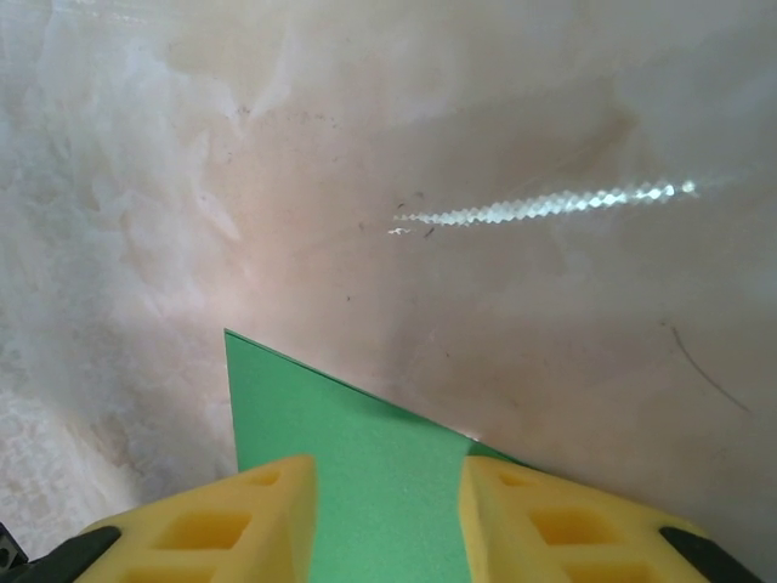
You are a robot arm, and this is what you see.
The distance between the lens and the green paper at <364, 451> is 0.10 meters.
